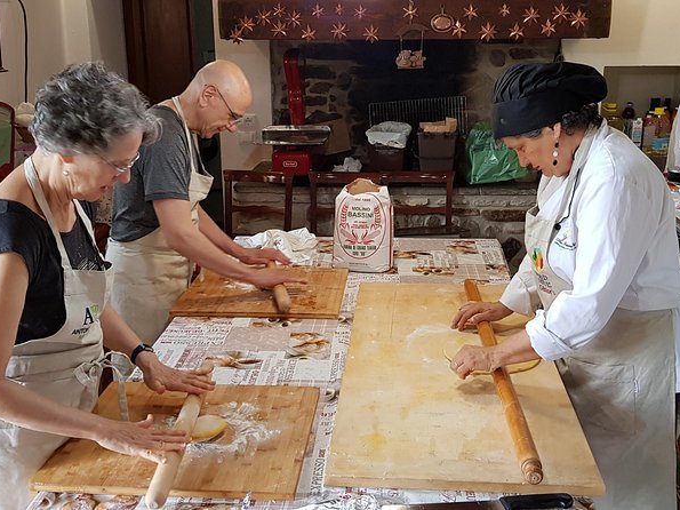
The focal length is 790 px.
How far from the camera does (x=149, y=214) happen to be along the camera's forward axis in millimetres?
2220

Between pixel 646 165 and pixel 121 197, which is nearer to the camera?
pixel 646 165

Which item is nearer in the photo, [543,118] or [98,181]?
[98,181]

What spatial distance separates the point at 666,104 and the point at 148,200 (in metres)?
3.16

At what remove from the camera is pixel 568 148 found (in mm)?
1582

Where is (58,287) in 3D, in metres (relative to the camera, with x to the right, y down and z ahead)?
(-0.48, 0.06, 1.34)

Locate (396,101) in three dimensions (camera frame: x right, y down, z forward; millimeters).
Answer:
(310, -853, 4377)

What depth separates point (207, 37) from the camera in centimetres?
522

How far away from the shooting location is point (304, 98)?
4.35m

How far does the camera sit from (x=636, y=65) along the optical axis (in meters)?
3.89

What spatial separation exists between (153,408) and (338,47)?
10.5 ft

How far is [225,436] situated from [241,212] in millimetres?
2352

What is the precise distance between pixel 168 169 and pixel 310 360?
0.69 m

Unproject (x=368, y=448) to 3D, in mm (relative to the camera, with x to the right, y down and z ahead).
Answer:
(48, 324, 1322)

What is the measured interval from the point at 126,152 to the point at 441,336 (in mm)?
838

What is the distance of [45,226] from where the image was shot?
51.1 inches

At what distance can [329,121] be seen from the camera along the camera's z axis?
430 centimetres

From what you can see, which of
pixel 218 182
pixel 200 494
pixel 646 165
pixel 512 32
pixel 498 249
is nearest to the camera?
pixel 200 494

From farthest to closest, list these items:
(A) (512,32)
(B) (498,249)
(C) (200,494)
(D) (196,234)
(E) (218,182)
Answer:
1. (E) (218,182)
2. (A) (512,32)
3. (B) (498,249)
4. (D) (196,234)
5. (C) (200,494)

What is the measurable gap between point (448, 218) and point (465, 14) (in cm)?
97

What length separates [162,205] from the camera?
2081mm

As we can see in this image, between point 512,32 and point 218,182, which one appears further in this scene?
point 218,182

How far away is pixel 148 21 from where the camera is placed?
4.69 m
